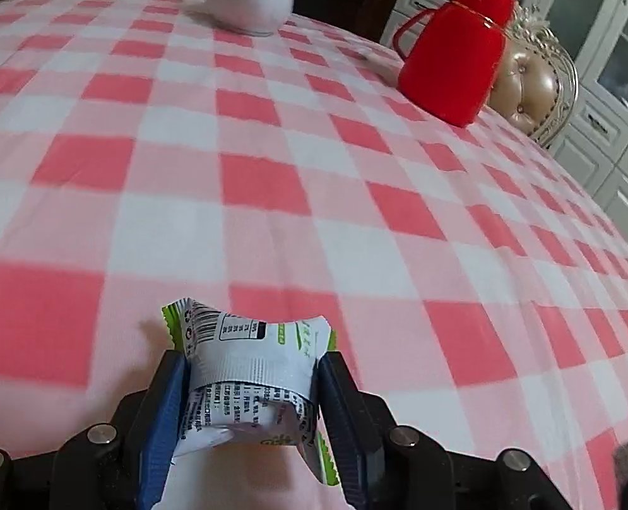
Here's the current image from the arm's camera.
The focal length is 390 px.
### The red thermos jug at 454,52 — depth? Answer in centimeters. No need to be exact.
Roughly 46 centimeters.

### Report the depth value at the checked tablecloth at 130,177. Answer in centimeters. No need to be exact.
Around 19 centimeters.

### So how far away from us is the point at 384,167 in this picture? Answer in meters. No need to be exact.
Approximately 0.32 meters.

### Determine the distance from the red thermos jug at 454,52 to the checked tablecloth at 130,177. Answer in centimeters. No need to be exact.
Looks like 47 centimeters.

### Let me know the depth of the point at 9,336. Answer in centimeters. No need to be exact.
11 centimeters, roughly.

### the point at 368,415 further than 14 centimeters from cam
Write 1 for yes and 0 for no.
0

